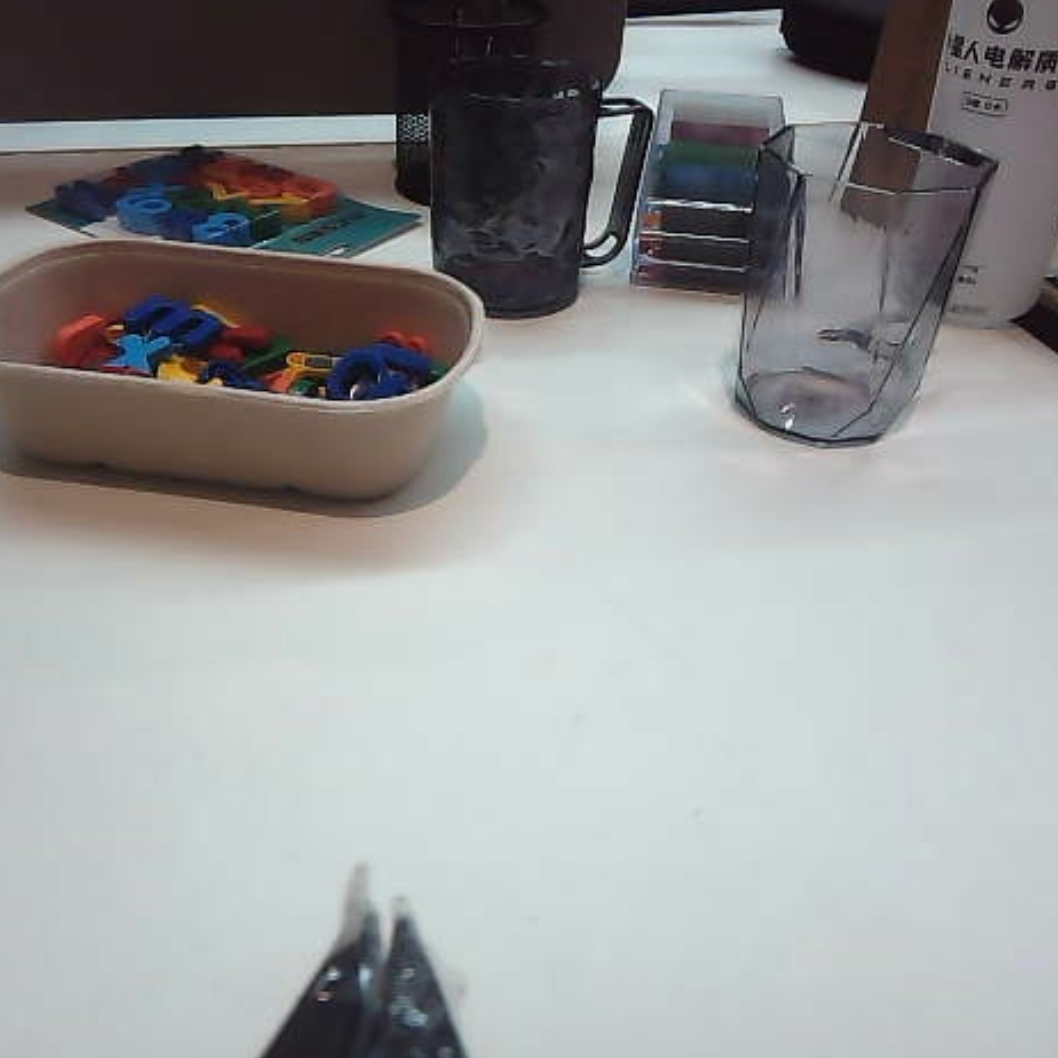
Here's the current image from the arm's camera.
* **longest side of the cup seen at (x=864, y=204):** 4.8 inches
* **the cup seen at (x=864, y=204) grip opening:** 2.8 inches
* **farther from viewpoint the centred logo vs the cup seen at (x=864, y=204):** The centred logo
